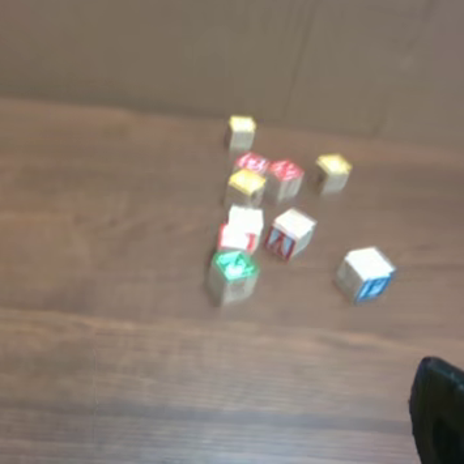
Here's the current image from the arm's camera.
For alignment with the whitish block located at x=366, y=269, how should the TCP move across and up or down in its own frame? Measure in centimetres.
right: 15.9 centimetres / down: 12.0 centimetres
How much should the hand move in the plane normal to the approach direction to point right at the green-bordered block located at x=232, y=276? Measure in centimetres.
right: 3.9 centimetres / down: 11.1 centimetres
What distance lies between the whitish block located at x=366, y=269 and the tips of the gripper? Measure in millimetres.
around 314 millimetres
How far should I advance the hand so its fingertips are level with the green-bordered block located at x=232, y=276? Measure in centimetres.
around 21.9 centimetres
